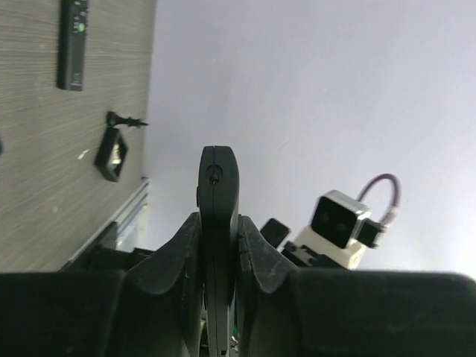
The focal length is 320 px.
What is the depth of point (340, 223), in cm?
29.3
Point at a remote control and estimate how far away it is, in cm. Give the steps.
Position in the image: (73, 84)
Edges: (59, 43), (84, 45)
Span in the image = √((84 − 59)² + (45 − 43)²) = 25 px
True span ≈ 2.8 cm
Depth = focal length × true span / span in the image = 320 × 2.8 / 25 = 35.8 cm
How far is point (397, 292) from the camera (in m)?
0.033
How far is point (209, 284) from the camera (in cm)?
11.8
